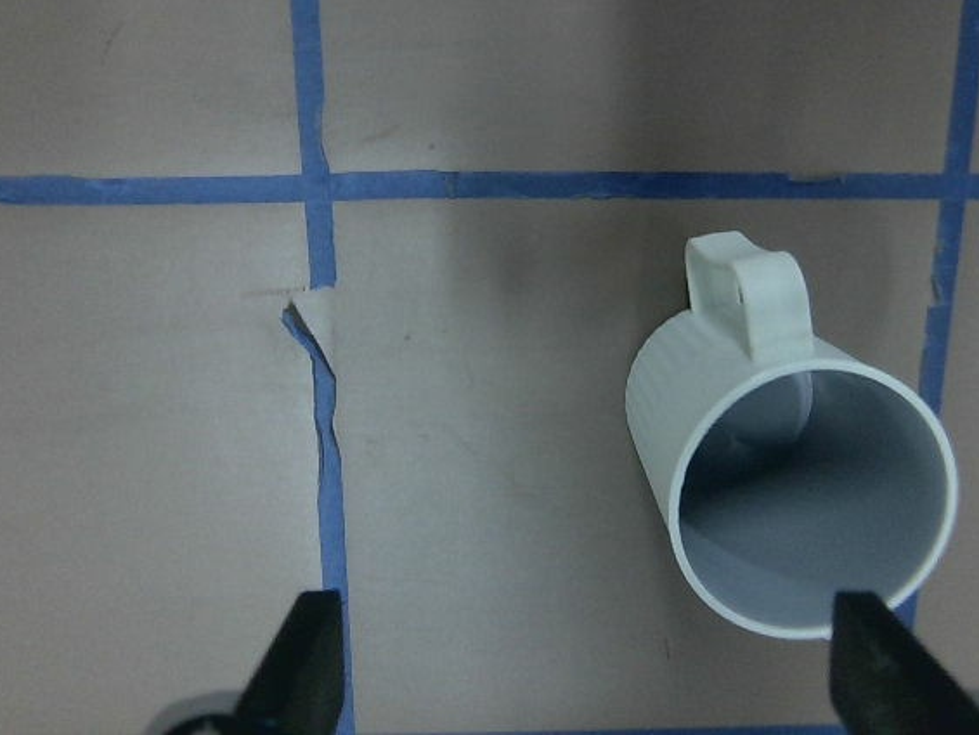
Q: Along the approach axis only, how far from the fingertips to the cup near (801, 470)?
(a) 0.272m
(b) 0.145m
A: (b)
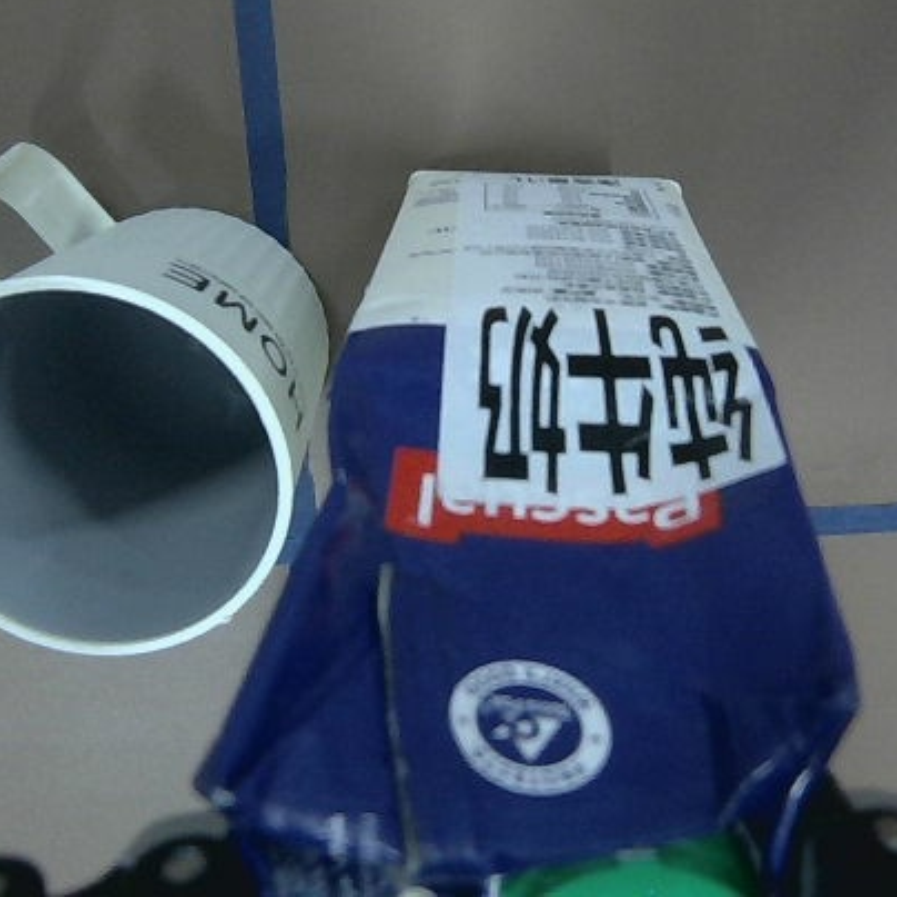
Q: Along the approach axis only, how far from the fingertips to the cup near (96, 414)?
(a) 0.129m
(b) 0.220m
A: (a)
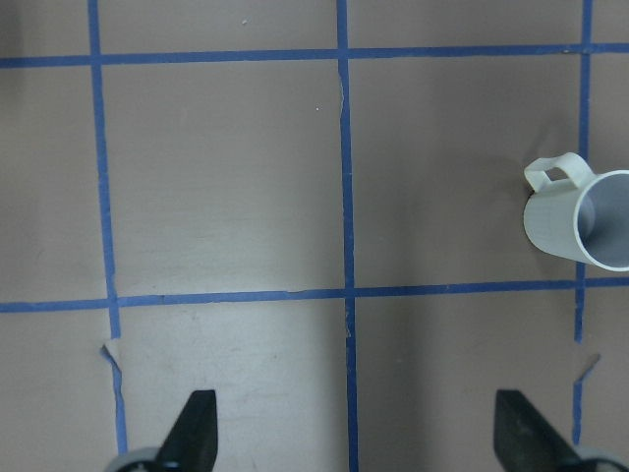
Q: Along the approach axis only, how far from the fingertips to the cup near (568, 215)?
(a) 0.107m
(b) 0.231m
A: (b)
